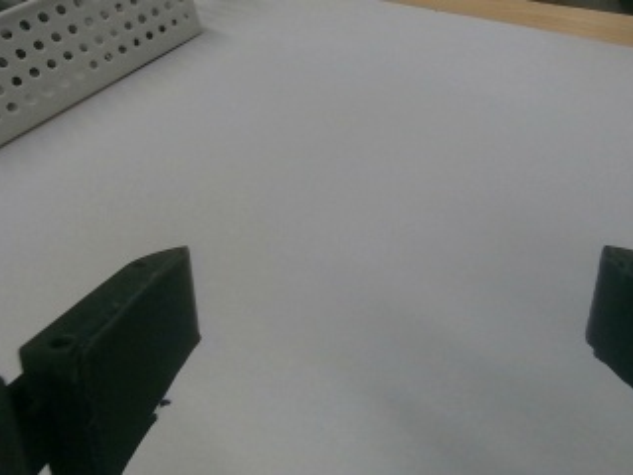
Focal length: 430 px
Camera-to-pixel [24, 204] range? 12.2 inches.
Distance between pixel [175, 430] and pixel [327, 440] please 2.6 inches.
What's the camera depth reading for pixel [493, 422]? 6.3 inches.
Now find how far pixel [359, 390] is from pixel [24, 204]. 10.7 inches.
Is pixel [86, 226] or pixel [175, 430] the nearer one? Pixel [175, 430].
Pixel [52, 301] is how far from the camera? 9.7 inches.
How much distance separates the camera from pixel [359, 390]? 7.1 inches.
Distance of pixel [86, 226] relative to pixel [493, 422]? 10.2 inches.
